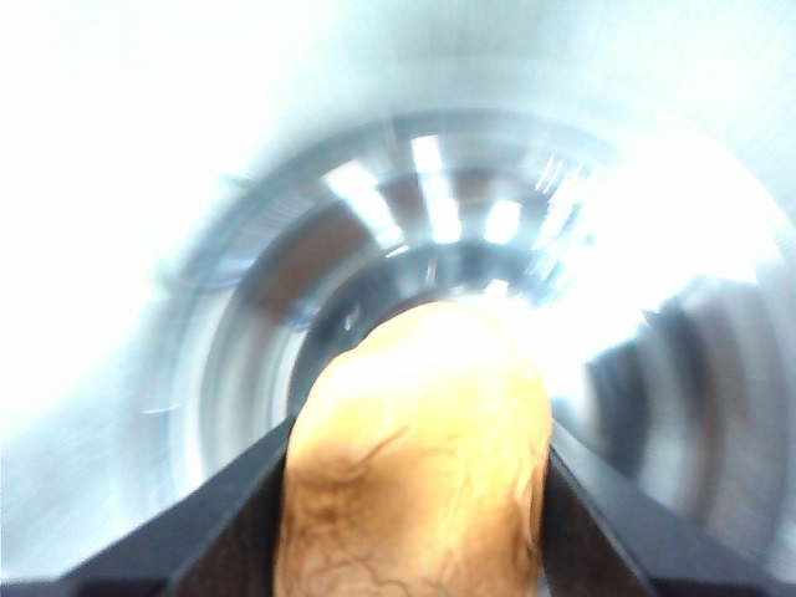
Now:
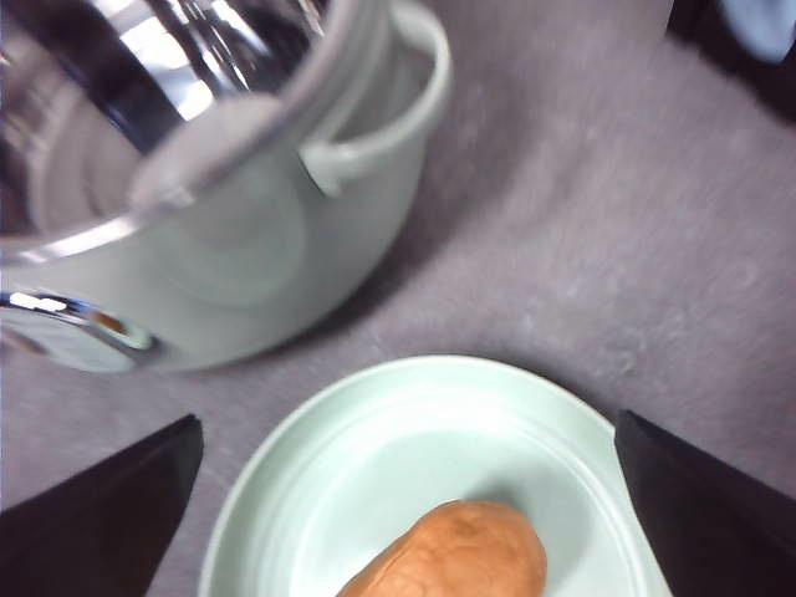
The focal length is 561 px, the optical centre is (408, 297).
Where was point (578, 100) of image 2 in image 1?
out of view
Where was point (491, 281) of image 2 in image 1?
out of view
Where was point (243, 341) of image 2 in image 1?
out of view
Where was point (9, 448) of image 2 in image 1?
out of view
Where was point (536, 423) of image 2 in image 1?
out of view
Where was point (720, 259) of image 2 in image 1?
out of view
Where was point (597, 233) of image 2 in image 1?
out of view
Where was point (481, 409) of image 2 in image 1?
out of view
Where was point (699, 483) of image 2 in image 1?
on the gripper
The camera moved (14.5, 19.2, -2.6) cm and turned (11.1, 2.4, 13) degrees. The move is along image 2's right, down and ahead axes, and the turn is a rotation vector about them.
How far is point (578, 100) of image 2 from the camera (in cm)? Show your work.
Match in image 1: out of view, so can't triangulate
Depth by eye ~ 33.2 cm
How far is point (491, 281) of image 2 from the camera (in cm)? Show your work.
Match in image 1: out of view, so can't triangulate
Depth by eye ~ 29.7 cm
